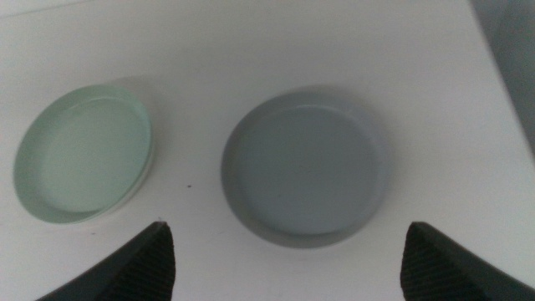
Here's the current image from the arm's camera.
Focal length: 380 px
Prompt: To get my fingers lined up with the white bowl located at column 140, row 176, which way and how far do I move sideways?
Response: 15.8 cm to the left.

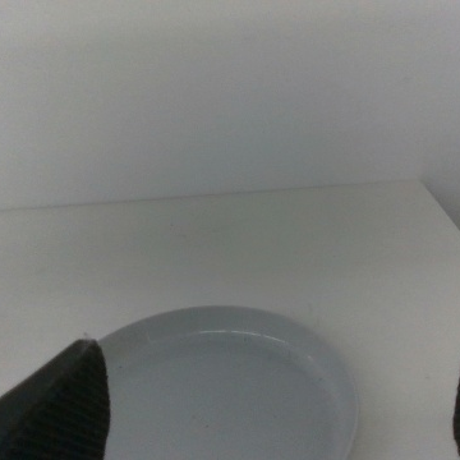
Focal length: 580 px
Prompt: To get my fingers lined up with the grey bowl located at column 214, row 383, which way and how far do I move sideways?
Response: 3.2 cm to the left.

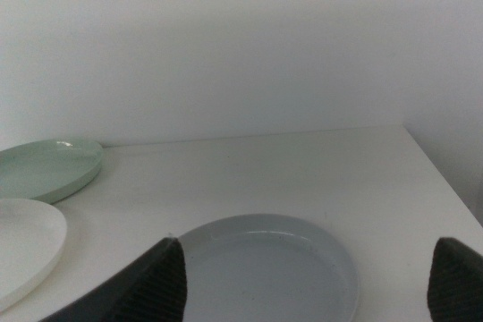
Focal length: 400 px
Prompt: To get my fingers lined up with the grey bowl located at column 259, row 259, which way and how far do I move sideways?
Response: 3.3 cm to the left.

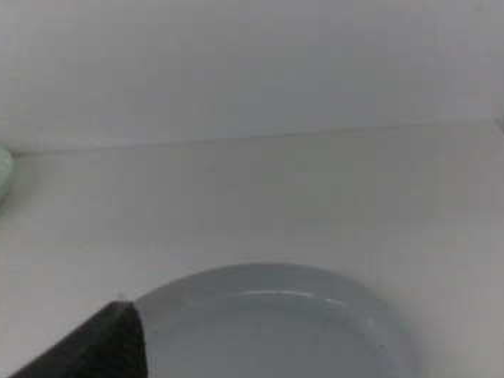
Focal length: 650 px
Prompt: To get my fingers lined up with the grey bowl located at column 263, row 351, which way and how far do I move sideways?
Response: 3.3 cm to the left.

